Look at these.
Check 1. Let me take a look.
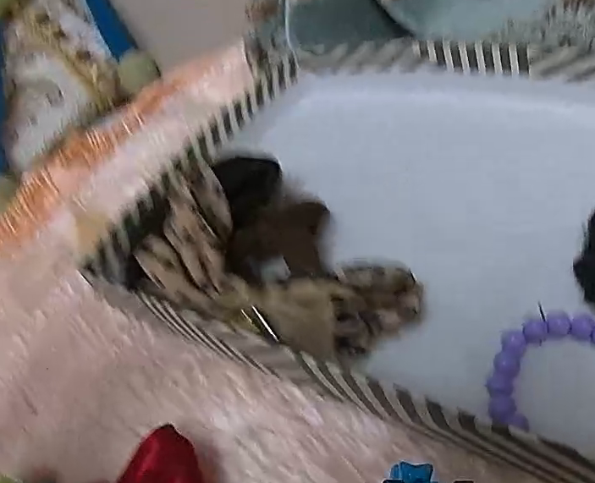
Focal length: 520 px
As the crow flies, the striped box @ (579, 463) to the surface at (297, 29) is 0.397 m.
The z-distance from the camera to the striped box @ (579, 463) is 0.110 m.
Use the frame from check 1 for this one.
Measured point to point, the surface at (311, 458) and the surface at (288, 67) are 0.297 m apart.
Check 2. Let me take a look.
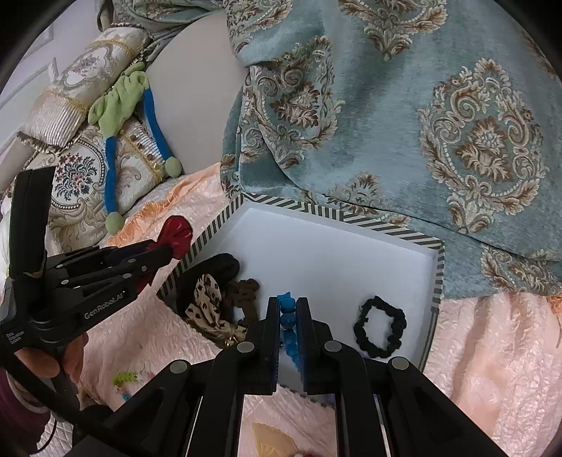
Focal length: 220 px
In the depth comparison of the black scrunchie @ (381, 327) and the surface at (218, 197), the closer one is the black scrunchie @ (381, 327).
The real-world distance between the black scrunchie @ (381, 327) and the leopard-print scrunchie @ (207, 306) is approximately 0.194 m.
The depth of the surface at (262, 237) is 0.333 m.
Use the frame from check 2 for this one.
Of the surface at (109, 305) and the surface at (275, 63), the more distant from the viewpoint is the surface at (275, 63).
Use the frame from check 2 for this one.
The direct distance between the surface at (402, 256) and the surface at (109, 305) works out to 0.312 m.
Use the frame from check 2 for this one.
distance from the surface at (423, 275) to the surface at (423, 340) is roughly 0.091 m
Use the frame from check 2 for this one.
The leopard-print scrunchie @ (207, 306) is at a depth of 0.223 m.
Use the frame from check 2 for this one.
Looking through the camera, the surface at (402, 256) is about 0.259 m away.
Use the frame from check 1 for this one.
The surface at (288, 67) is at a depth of 0.386 m.
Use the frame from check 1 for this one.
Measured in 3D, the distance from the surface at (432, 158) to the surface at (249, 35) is 0.254 m.
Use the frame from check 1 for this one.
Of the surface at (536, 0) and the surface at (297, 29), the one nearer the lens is the surface at (536, 0).
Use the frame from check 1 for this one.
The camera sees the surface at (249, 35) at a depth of 0.450 m.
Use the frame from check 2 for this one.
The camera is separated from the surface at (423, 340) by 0.177 m.
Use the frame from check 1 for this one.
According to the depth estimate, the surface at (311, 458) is 0.177 m from the camera.
